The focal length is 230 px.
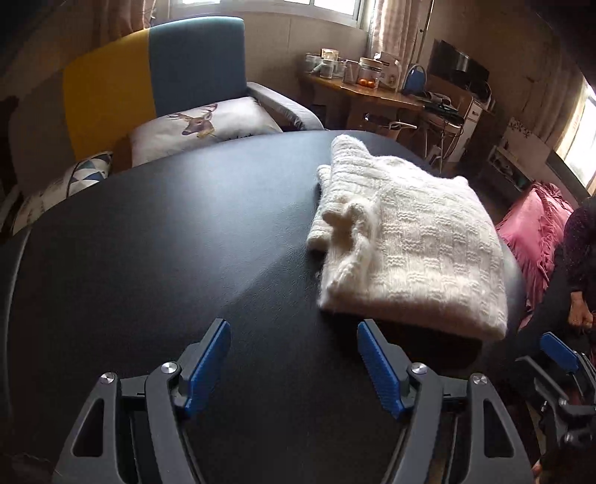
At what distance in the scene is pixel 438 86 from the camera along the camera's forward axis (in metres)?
1.163

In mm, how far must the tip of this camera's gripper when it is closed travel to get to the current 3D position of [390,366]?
66

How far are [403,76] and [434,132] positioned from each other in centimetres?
45.5

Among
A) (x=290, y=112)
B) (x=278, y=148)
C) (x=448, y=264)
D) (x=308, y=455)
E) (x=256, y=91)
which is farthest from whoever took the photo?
(x=256, y=91)

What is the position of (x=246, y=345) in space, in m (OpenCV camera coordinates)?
(-0.043, 0.080, 0.197)

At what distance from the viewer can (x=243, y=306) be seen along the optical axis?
22.0cm

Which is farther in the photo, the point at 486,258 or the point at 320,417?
the point at 486,258

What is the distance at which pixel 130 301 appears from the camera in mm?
207

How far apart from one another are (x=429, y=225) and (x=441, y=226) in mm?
15

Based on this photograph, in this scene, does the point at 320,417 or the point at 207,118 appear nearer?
the point at 320,417

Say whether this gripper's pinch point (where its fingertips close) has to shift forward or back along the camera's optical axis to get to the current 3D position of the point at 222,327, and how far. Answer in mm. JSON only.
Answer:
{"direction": "back", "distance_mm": 21}

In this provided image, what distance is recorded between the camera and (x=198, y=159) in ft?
1.231

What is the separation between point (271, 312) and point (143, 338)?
13.6 centimetres

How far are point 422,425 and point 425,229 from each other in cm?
21.1

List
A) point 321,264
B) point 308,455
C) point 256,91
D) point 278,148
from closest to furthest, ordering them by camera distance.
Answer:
point 308,455 < point 321,264 < point 278,148 < point 256,91

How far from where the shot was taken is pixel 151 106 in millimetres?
590

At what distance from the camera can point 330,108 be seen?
120.6 cm

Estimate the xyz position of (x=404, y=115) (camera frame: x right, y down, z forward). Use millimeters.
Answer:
(647, -827, 1035)

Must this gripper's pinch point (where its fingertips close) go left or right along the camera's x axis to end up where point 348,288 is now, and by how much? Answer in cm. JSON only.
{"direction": "right", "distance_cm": 4.4}

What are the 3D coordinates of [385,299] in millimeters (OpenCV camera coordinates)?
(78, 35, 183)

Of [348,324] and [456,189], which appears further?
[456,189]

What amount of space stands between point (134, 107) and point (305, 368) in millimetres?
958

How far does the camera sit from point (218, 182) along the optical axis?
0.335 meters

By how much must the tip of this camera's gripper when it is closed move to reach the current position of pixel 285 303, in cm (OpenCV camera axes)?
(-0.8, 1.0, 9.5)

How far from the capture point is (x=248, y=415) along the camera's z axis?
0.526 feet

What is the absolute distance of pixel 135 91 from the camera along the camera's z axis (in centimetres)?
51.5

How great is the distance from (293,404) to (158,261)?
21.4cm
